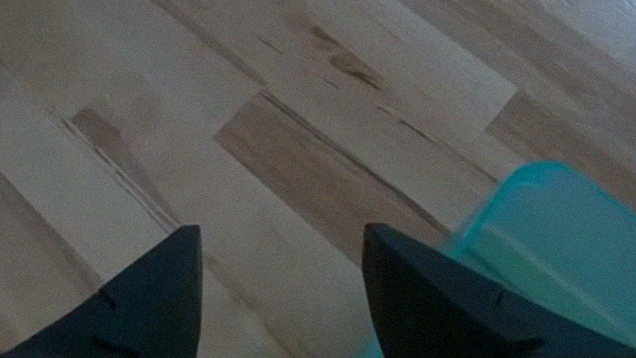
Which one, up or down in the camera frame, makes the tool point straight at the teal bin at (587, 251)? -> down
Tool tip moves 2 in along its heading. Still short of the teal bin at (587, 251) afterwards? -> yes
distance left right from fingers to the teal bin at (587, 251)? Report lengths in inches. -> 6.1 in right
